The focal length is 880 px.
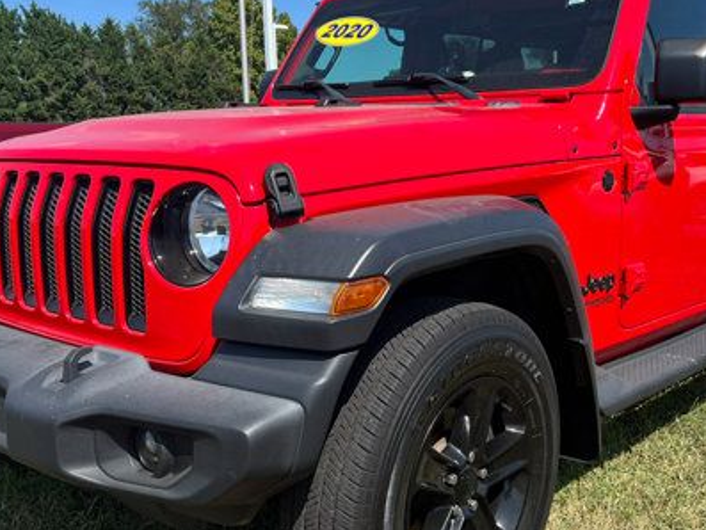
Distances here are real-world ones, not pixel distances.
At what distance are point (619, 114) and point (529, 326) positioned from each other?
877mm

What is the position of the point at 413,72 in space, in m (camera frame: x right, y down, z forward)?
(0.23, -0.72, 3.30)

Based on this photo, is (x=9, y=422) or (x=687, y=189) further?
(x=687, y=189)

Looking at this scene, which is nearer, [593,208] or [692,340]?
[593,208]

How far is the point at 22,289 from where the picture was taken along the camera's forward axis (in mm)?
2439

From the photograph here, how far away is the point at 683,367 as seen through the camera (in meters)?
3.13

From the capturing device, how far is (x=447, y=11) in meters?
3.42

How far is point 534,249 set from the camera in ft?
7.68

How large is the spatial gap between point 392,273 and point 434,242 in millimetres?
166

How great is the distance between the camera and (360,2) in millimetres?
3809

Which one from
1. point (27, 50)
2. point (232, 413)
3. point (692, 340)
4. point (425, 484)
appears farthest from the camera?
point (27, 50)

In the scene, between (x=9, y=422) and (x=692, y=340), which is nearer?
(x=9, y=422)

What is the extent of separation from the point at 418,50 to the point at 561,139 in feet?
3.05

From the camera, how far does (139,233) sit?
2125 mm

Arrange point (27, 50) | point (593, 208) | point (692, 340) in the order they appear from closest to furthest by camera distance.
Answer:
point (593, 208), point (692, 340), point (27, 50)

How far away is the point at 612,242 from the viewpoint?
2878 mm

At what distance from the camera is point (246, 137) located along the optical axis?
214 centimetres

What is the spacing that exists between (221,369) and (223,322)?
0.10 meters

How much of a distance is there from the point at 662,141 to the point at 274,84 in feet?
5.30

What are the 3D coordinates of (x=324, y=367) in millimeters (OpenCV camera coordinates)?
(-59, 216, 1860)

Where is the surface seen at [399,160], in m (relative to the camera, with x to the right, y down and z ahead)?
(0.12, -0.26, 2.25)

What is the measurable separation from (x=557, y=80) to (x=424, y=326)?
4.17ft

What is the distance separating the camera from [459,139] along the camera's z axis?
2403 mm
